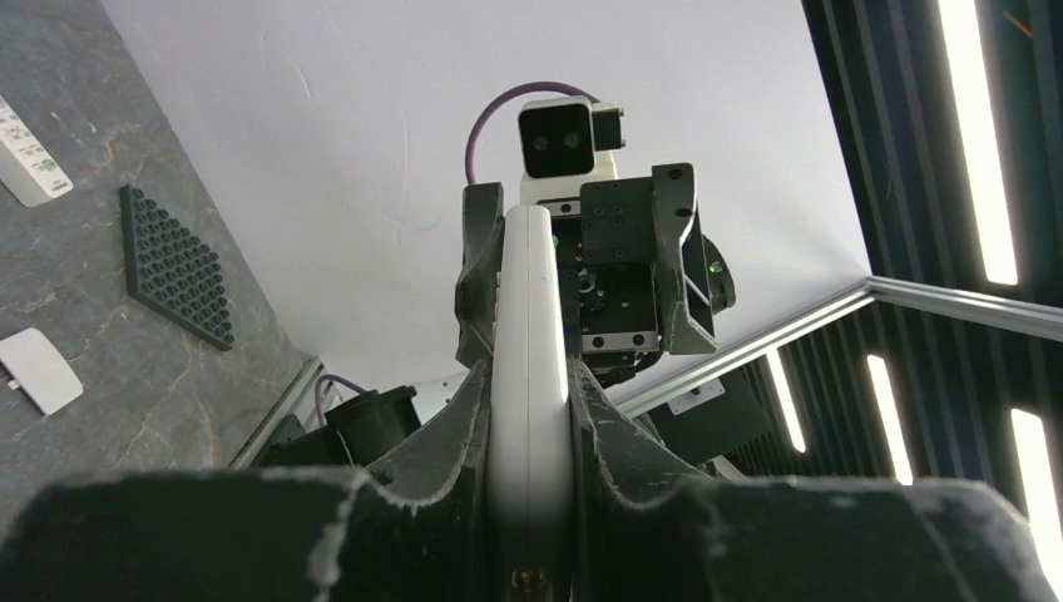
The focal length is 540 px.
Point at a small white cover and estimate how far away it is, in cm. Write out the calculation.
Pixel: (39, 371)
Endpoints: (9, 336), (62, 407)
Apparent span = sqrt((62 - 9)^2 + (407 - 336)^2) = 89 px
Real span: about 4.9 cm
Depth = focal length * real span / apparent span = 540 * 4.9 / 89 = 29.7 cm
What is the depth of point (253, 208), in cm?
76.1
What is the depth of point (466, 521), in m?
0.07
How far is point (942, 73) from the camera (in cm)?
196.2
